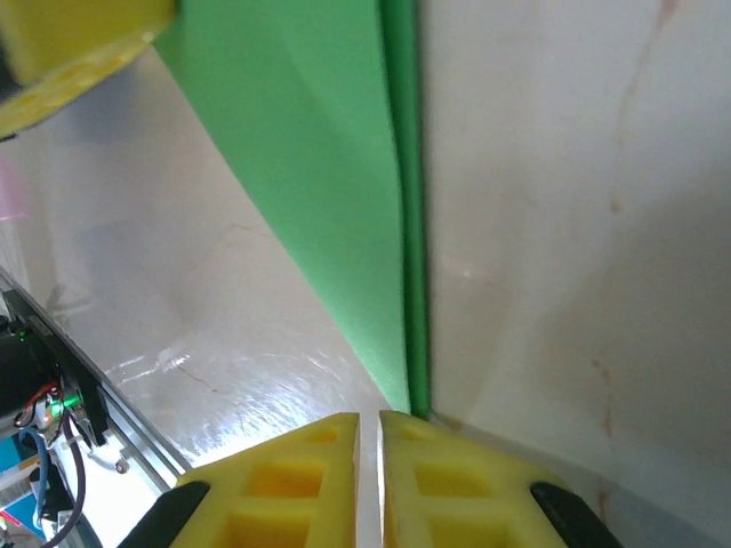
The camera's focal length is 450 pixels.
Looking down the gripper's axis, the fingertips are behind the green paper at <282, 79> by 0.031m.
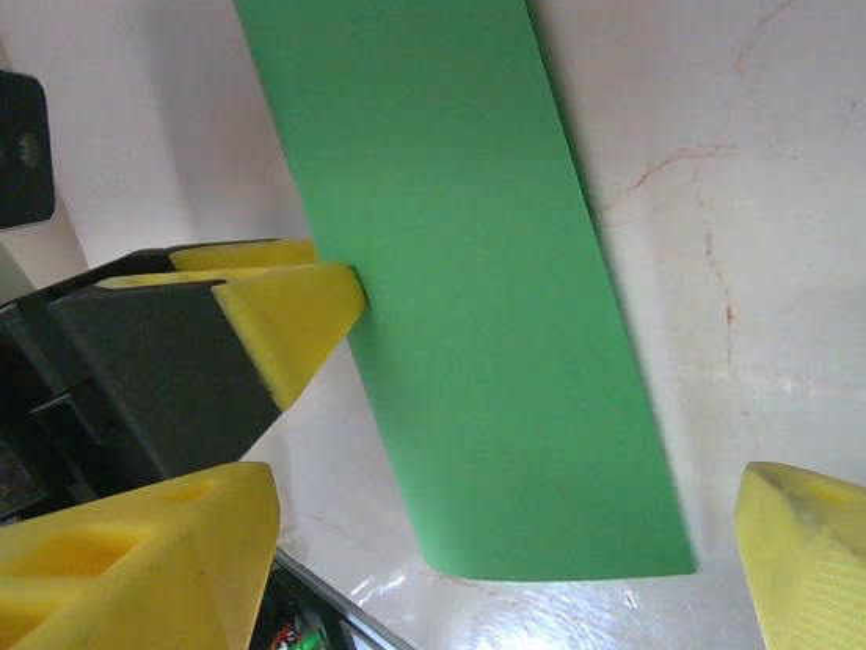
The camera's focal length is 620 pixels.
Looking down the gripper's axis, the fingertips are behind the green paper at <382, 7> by 0.103m.
